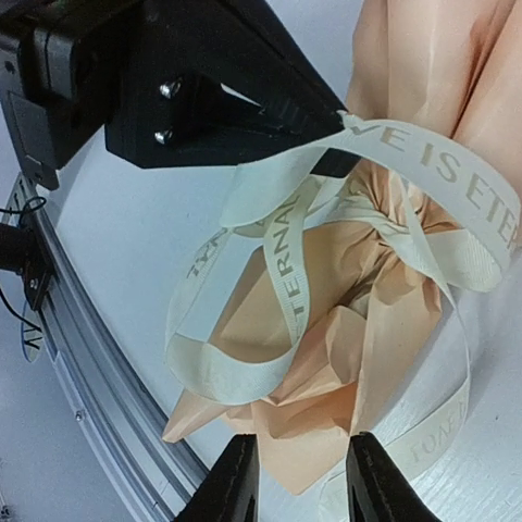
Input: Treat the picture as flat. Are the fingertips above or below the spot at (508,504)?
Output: above
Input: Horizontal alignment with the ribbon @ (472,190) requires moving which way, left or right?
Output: right
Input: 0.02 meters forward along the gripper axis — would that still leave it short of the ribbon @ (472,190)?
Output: yes
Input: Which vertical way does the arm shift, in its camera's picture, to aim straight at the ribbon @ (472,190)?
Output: up
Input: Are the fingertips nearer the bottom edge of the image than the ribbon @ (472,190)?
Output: yes
